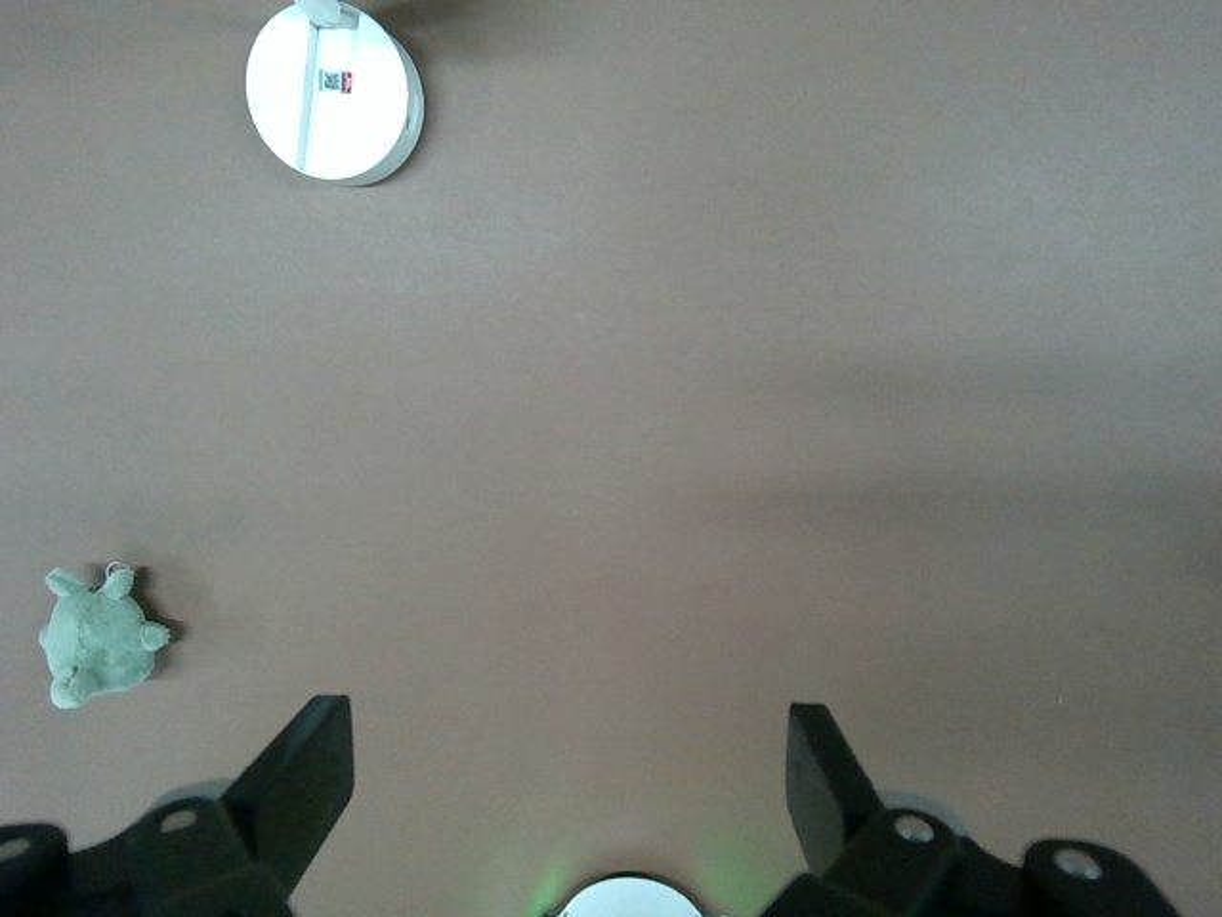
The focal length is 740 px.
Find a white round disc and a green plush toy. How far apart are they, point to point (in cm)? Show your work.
White round disc: at (333, 94), depth ≈ 51.9 cm
Green plush toy: at (100, 640), depth ≈ 62.3 cm
Difference in the image plane ≈ 47.5 cm
Depth difference = 62.3 - 51.9 = 10.4 cm
Straight-line distance = sqrt(difference in the image plane^2 + depth difference^2) = sqrt(47.5^2 + 10.4^2) = 48.6 cm
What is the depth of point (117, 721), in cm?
68.7
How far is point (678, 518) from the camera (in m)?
0.61
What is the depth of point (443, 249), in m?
0.57
